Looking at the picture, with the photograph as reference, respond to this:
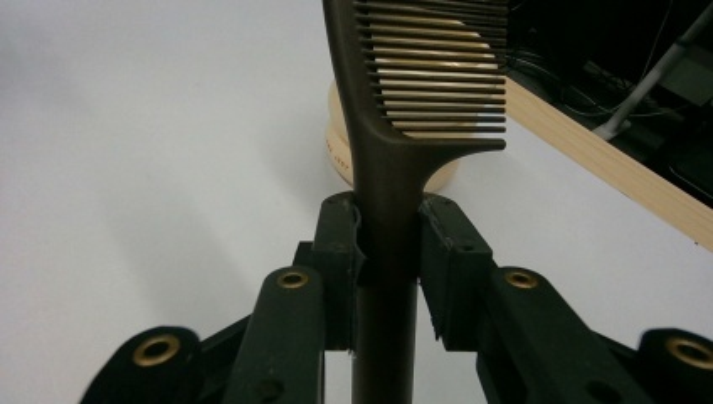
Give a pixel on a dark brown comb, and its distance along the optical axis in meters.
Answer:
(396, 127), 0.088 meters

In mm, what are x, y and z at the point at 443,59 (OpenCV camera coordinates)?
(21, -34, 87)

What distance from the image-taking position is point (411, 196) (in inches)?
3.48

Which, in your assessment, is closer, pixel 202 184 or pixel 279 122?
pixel 202 184

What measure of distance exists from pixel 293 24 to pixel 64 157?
26.6 cm

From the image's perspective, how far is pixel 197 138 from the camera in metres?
0.28

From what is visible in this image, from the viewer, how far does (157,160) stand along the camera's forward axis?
260mm

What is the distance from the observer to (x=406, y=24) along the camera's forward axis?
8.7 cm

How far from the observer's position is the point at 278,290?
0.217 feet

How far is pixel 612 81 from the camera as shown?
5.410 ft

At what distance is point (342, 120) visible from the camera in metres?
0.23

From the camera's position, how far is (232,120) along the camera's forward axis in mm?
297

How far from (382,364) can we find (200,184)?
0.20 meters

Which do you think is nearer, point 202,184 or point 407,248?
point 407,248

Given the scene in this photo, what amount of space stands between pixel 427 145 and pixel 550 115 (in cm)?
37.7

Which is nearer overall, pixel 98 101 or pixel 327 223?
pixel 327 223

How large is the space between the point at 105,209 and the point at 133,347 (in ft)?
0.70

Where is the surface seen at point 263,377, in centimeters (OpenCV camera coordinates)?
(-1.2, 2.3, 4.8)
